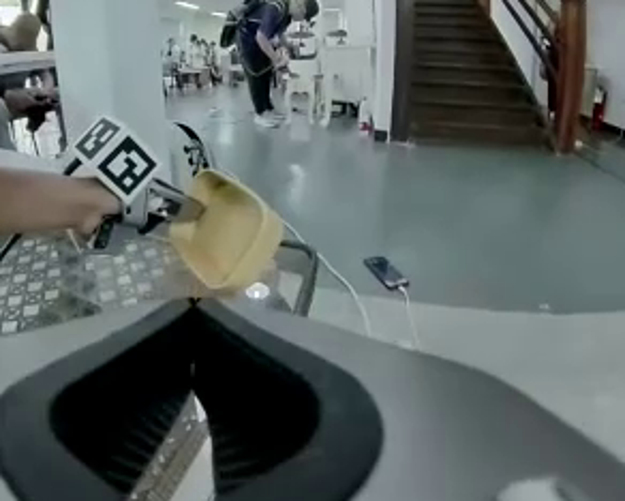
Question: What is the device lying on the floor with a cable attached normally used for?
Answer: It looks like a phone, which is normally used for calls, messages and apps.

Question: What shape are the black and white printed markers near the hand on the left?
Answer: The markers are square.

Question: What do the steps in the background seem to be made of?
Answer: The steps seem to be made of dark wood.

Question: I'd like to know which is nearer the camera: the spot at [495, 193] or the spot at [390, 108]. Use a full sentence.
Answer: In the depth comparison of the spot at [495, 193] and the spot at [390, 108], the closer one is the spot at [495, 193].

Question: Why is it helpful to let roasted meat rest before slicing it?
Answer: Resting helps the meat keep more of its juices when it is cut.

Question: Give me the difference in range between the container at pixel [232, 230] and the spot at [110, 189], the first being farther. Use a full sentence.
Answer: The distance from the camera to the container at pixel [232, 230] exceeds that to the spot at [110, 189] by 10.2 cm.

